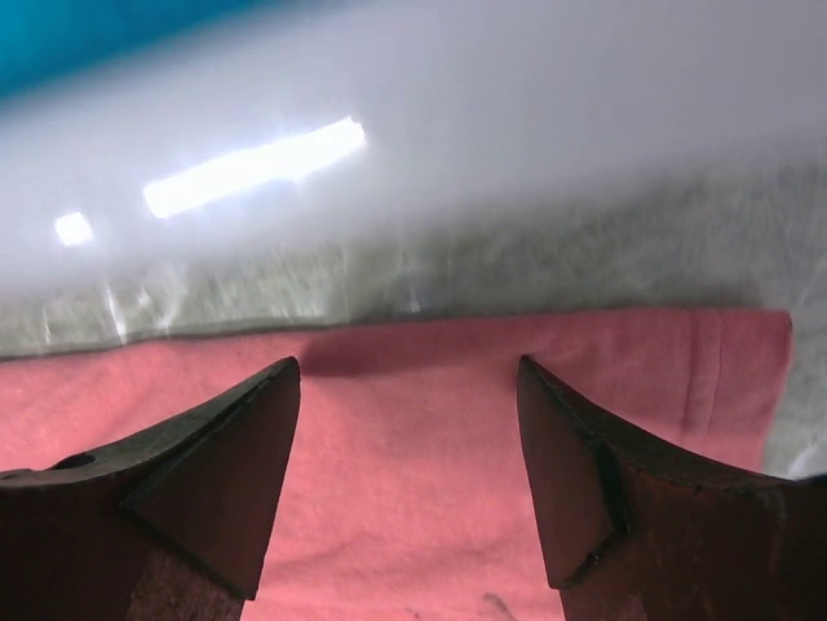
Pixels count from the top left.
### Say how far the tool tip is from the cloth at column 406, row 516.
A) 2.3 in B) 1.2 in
A

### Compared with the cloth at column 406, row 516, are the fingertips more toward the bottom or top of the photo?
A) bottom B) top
B

